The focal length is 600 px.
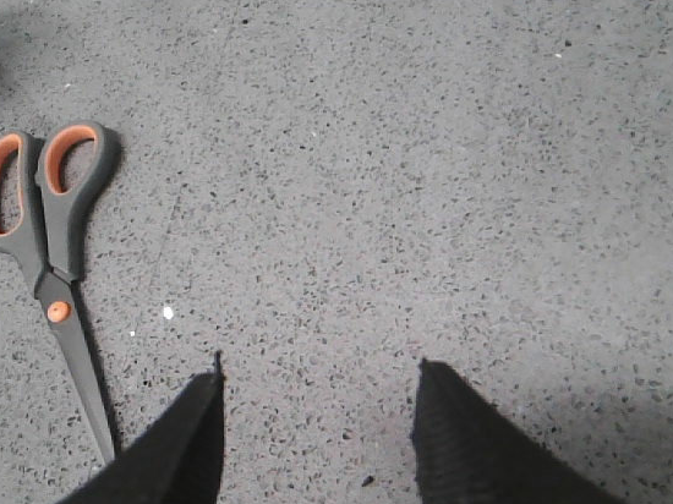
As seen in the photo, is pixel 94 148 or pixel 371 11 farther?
pixel 371 11

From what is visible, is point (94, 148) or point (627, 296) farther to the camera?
point (94, 148)

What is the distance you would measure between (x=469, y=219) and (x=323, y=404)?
99mm

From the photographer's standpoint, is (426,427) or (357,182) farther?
(357,182)

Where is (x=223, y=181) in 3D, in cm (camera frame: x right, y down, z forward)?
(-5.6, -3.5, 29.6)

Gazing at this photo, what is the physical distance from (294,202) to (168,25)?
0.532ft

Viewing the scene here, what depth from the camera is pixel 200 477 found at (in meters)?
0.092

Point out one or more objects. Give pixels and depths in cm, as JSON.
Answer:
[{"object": "scissors", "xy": [48, 268], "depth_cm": 28.3}]

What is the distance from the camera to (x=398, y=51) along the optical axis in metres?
0.313

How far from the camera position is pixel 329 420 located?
0.754 feet

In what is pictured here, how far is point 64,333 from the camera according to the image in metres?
0.266

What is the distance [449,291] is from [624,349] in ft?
0.214

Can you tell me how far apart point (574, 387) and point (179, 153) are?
21.5cm

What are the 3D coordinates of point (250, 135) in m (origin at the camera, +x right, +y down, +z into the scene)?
(-0.044, -0.060, 0.306)

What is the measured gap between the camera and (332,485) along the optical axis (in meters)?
0.219

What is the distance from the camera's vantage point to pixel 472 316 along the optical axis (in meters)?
0.238

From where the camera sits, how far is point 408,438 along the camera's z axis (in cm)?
22.1

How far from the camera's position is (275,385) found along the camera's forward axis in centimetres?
24.0
